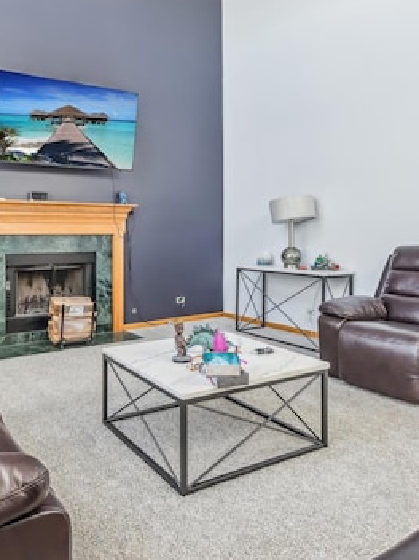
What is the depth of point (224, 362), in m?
2.188
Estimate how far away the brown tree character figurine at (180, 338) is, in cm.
261.1
